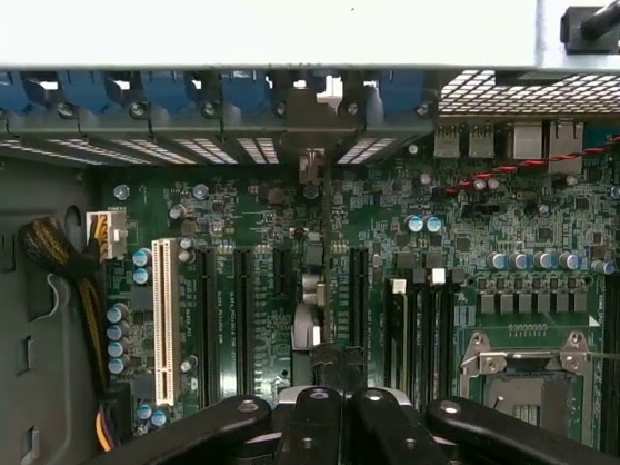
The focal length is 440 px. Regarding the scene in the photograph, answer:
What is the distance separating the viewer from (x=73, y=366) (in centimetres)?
21.3

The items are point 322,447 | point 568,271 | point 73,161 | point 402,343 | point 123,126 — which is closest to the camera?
point 322,447

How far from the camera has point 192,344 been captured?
0.23m

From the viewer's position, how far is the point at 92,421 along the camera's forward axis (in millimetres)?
230

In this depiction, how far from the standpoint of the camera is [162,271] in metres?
0.22

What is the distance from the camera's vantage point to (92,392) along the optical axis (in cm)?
23.2

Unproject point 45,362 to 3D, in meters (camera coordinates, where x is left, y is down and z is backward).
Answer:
(0.116, 0.057, -0.190)

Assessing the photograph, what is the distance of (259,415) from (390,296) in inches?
5.81

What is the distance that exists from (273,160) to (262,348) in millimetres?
102

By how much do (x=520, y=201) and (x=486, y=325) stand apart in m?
0.07

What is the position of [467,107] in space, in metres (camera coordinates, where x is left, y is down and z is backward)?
(-0.066, -0.052, -0.182)

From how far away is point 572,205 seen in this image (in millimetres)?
240

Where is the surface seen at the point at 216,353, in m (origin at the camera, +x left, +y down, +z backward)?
(0.050, 0.065, -0.236)

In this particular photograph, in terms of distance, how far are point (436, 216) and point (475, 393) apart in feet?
0.33

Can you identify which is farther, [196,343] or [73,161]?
[196,343]

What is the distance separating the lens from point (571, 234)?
24.0 centimetres

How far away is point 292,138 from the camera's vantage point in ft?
0.45

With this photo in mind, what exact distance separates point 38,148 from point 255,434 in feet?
0.40

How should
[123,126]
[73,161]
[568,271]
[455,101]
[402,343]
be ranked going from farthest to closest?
[568,271] > [402,343] > [73,161] > [455,101] > [123,126]

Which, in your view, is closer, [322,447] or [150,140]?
[322,447]

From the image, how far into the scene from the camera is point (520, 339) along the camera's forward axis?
0.794 feet

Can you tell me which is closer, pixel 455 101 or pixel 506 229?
pixel 455 101

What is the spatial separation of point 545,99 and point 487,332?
12.8 cm
